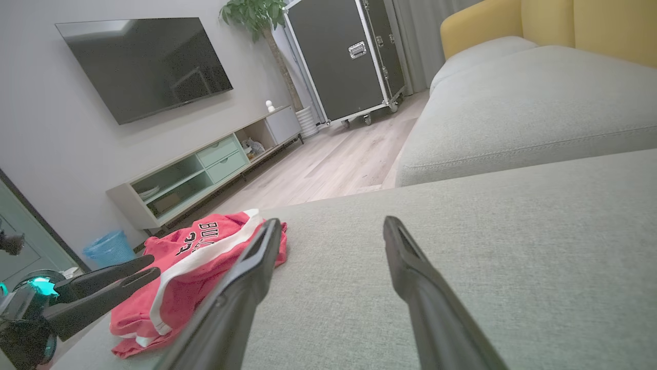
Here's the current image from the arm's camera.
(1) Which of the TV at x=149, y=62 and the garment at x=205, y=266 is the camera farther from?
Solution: TV
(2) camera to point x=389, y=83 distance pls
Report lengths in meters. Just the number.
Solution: 2.50
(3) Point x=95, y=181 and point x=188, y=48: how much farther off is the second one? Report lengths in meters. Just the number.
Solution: 0.56
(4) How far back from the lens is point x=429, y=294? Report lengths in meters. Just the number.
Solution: 0.07
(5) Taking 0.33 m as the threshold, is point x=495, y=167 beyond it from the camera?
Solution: yes
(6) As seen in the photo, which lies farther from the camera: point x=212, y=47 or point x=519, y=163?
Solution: point x=212, y=47
